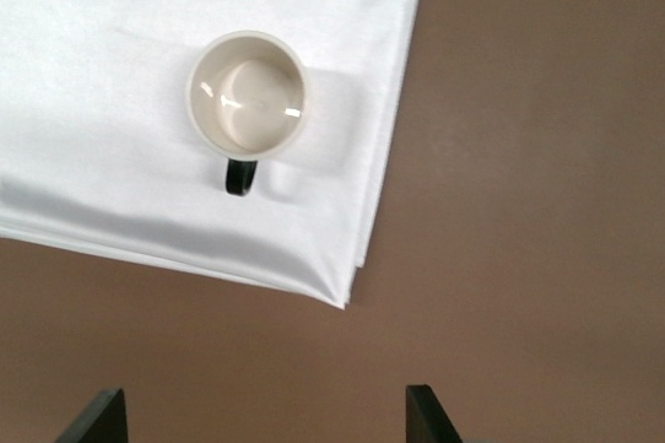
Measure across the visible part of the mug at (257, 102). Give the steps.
Actual size ≈ 10.8 cm
Edges: (198, 133), (306, 78)
Apparent size = √((306 - 198)² + (133 - 78)²) = 121 px
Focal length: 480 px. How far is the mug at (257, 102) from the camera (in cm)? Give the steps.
Depth = focal length × actual size / apparent size = 480 × 10.8 / 121 = 42.8 cm
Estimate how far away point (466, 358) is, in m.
0.461
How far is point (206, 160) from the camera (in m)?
0.445
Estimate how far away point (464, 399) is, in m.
0.467
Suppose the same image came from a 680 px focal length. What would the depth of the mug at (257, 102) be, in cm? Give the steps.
Depth = focal length × actual size / apparent size = 680 × 10.8 / 121 = 60.7 cm
